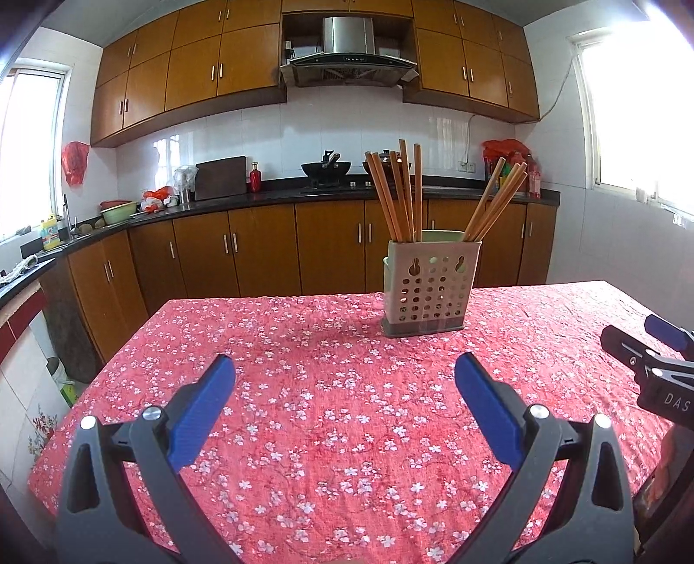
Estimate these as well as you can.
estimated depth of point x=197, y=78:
1.15 meters.
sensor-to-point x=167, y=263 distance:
1.40 meters.
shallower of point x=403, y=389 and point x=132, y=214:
Point x=403, y=389.
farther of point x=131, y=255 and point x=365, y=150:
Point x=365, y=150.
